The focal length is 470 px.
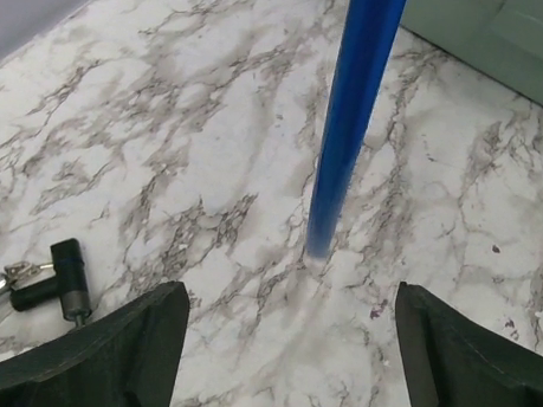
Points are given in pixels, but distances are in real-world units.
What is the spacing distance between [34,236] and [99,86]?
0.19 metres

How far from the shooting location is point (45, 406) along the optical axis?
0.07 m

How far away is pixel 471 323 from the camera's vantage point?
9.9 centimetres

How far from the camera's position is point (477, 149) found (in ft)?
1.72

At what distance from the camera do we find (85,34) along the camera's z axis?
58.8cm

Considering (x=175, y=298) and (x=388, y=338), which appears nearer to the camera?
(x=175, y=298)

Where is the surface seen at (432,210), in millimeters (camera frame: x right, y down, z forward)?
(173, 7, 486)

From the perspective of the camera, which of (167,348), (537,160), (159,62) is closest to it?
(167,348)

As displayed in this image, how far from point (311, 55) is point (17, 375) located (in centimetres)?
55.5

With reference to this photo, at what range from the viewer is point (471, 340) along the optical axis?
90mm

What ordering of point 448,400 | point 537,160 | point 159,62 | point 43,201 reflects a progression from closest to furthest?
point 448,400
point 43,201
point 537,160
point 159,62

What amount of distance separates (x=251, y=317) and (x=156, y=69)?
0.32m

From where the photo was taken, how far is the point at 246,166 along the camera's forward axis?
1.661 ft

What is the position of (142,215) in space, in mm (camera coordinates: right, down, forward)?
(-128, 13, 476)

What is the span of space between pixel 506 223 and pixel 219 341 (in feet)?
1.07

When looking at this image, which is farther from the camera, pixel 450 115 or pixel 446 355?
pixel 450 115

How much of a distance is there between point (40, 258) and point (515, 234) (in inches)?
18.90

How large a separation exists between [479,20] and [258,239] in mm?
349

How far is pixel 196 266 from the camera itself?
452mm

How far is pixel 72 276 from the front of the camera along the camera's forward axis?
42.0cm

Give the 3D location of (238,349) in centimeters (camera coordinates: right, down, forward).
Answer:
(-3.0, 13.3, 41.6)

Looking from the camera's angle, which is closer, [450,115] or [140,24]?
[450,115]

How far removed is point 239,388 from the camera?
0.40m
